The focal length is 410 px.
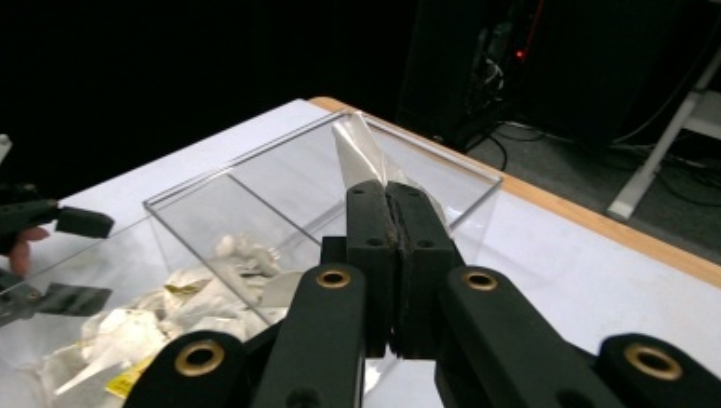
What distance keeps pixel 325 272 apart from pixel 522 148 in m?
1.92

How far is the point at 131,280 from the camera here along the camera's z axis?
10.65 inches

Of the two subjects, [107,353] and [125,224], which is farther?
[125,224]

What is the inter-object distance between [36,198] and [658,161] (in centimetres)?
189.0

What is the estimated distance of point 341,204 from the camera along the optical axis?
1.393 feet

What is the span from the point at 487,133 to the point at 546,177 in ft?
1.17

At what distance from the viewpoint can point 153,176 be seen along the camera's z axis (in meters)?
0.46

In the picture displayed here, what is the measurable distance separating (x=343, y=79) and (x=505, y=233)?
47.41 inches

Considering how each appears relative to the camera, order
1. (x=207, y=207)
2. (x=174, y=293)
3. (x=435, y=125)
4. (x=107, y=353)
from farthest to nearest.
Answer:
(x=435, y=125), (x=207, y=207), (x=174, y=293), (x=107, y=353)

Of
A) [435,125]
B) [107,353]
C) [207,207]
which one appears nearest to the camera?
[107,353]

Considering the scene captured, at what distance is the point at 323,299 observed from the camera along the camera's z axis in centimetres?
6.7

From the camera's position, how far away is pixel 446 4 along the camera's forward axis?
1.36 m

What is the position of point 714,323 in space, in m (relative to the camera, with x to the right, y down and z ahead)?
(0.287, 0.097, 0.335)

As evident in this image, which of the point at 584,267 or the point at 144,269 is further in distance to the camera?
the point at 584,267

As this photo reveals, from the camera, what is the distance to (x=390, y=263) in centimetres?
8.2

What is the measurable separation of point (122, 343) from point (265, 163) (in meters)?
0.15

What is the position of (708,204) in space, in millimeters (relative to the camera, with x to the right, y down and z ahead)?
(1347, 0, 1592)

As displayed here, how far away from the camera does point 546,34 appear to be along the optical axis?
5.749 ft

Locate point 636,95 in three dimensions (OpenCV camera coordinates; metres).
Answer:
(0.951, -0.373, 1.412)

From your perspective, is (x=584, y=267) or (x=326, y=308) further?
(x=584, y=267)

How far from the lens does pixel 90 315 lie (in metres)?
0.26

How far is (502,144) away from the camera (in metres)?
1.85

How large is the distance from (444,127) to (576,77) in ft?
1.84
